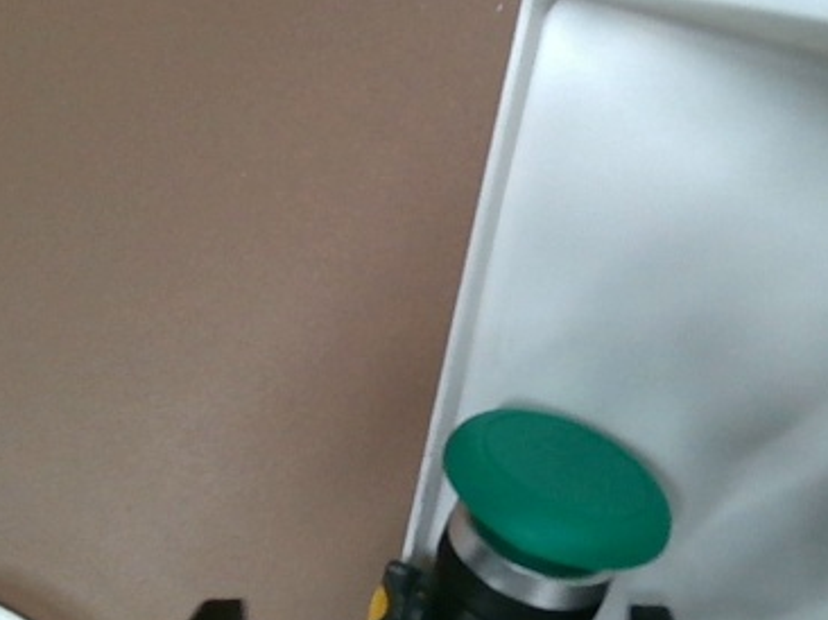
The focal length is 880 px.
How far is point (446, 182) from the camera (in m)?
0.234
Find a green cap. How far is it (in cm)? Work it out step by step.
Location: (566, 503)
Edge pixels: (447, 442), (662, 549)
Size in pixels = √((662 - 447)² + (549 - 442)²) = 240 px
True size ≈ 3.9 cm
Distance = focal length × true size / size in pixels = 880 × 3.9 / 240 = 14.3 cm
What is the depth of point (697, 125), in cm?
13.7
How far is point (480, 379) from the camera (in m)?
0.161
